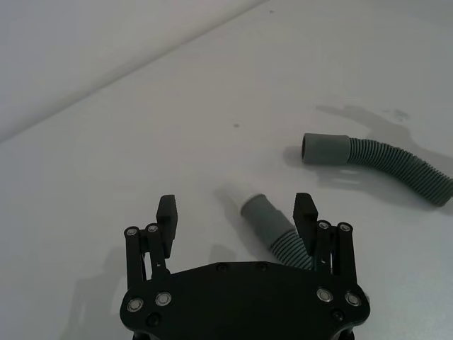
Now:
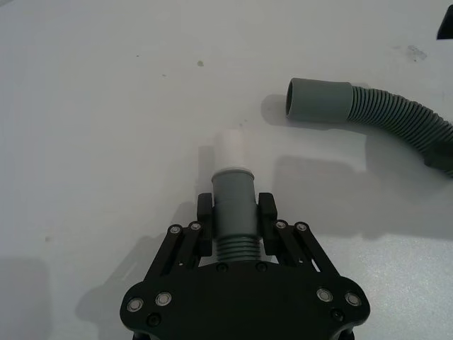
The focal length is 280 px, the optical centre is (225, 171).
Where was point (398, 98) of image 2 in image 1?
[385, 145]
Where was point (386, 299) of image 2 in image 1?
[389, 297]
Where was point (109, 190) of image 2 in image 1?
hidden
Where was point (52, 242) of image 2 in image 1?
hidden
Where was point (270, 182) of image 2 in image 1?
[291, 208]
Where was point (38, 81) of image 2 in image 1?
[122, 140]
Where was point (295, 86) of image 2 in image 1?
[307, 139]
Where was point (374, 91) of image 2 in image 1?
[366, 141]
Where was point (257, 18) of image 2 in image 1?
[277, 94]
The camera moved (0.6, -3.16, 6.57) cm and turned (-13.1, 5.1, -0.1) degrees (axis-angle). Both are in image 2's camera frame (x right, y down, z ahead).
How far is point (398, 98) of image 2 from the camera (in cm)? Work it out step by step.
Match in image 1: (385, 145)
Lens distortion: small
With the camera's turn undone = (385, 145) rotated by (13.1, -5.1, 0.1) degrees = (360, 81)
Parallax in x = 360 - 398 = -38 px
Pixels from centre = 360 - 225 = 135 px
Depth = (focal length * move right - pixels from centre * move ahead) / parallax = (280 * 0.6 - 135 * 6.57) / (-38) = (168 - 886.95) / (-38) = -718.95 / (-38) = 18.9 cm
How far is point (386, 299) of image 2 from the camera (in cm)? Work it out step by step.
Match in image 1: (389, 297)
Lens distortion: small
With the camera's turn undone = (389, 297) rotated by (13.1, -5.1, 0.1) degrees = (347, 223)
Parallax in y = 223 - 299 = -76 px
Pixels from centre = 223 - 171 = 52 px
Depth = (focal length * move down - pixels from centre * move ahead) / parallax = (280 * (-3.16) - 52 * 6.57) / (-76) = (-884.8 - 341.64) / (-76) = -1226.44 / (-76) = 16.1 cm
